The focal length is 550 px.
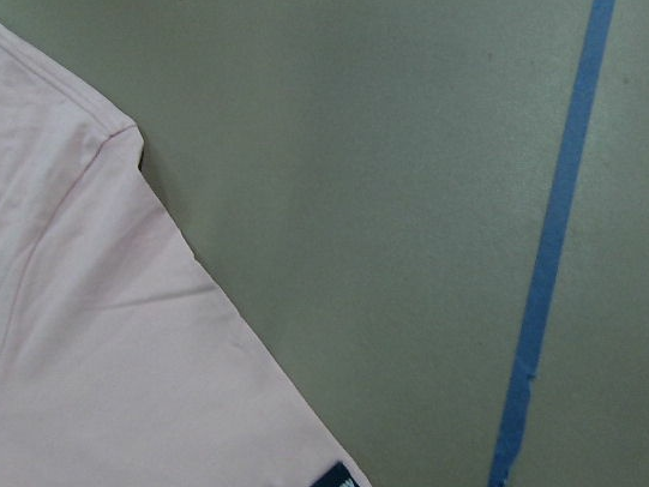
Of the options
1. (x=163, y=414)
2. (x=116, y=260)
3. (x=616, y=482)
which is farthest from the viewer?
(x=116, y=260)

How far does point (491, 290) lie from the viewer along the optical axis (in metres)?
0.245

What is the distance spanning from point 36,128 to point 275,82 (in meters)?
0.127

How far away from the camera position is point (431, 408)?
0.772 feet

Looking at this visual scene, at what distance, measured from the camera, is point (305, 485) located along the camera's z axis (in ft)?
0.763

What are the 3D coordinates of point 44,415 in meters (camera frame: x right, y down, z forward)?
(-0.127, 0.078, 0.253)

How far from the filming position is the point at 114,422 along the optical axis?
0.249 m

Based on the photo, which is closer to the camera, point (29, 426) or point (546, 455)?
point (546, 455)

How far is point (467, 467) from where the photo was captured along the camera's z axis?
0.228 meters

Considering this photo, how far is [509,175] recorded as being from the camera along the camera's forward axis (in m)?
0.258

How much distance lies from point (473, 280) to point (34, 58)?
0.258 m

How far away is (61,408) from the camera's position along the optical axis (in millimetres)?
253

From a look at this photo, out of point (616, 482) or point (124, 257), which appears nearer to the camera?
point (616, 482)

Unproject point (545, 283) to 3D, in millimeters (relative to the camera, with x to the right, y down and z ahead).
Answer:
(97, 18, 243)

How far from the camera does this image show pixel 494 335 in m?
0.240

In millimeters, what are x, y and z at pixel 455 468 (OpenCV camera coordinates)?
(54, 94, 228)

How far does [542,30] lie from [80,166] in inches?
9.47

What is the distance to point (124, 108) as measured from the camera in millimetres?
291

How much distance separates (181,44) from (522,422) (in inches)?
9.78

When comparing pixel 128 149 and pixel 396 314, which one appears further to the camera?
pixel 128 149

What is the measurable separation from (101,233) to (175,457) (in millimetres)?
112

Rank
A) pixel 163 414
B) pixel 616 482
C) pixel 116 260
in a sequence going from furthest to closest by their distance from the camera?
pixel 116 260 > pixel 163 414 > pixel 616 482
